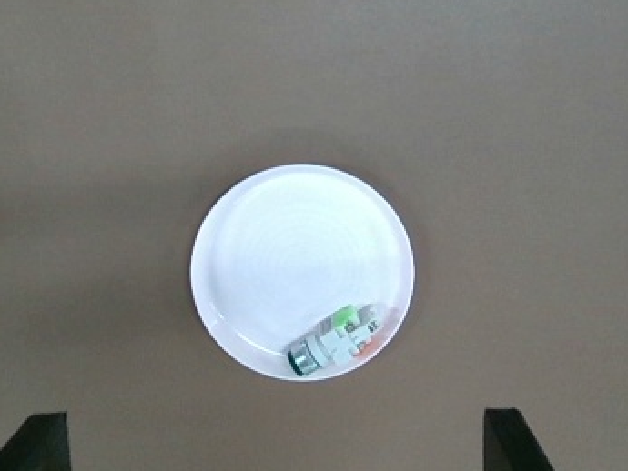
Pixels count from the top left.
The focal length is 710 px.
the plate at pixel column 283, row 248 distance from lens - 59.7 cm
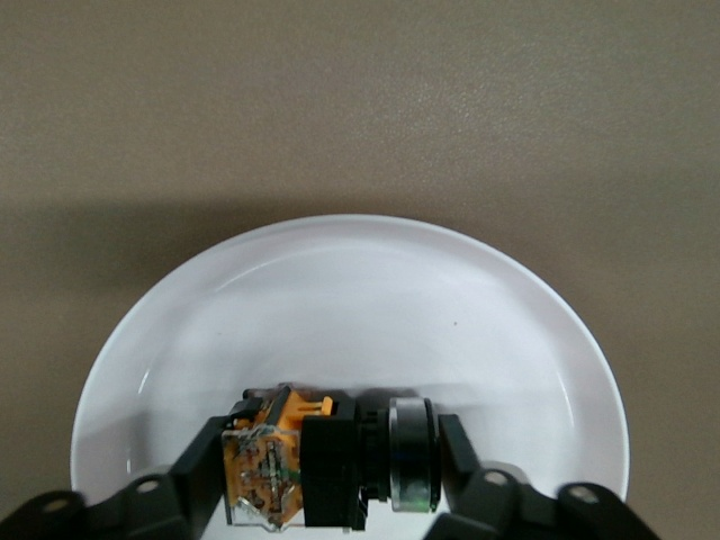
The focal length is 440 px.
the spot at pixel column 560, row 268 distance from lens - 15.1 cm
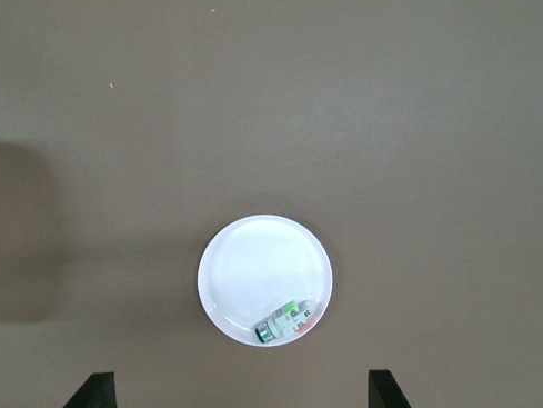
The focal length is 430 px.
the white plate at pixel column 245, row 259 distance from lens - 59.6 cm
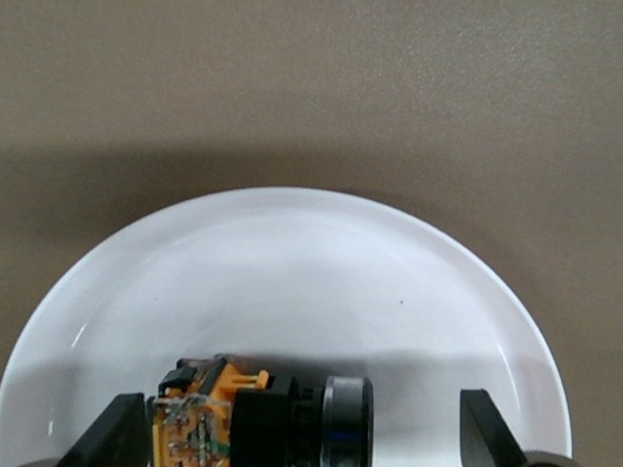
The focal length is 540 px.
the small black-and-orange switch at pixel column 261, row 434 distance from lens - 15.8 cm
